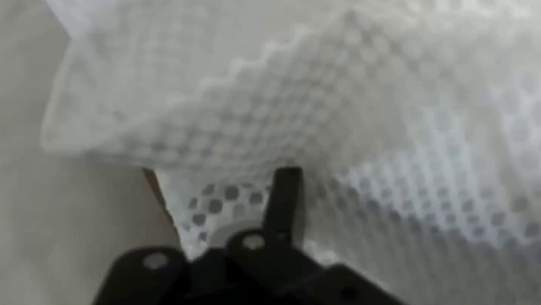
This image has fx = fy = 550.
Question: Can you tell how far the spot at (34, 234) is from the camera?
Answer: Approx. 30.6 cm

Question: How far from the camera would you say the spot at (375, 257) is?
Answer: Approx. 14.6 cm

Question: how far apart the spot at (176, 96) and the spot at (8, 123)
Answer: Approx. 19.5 cm

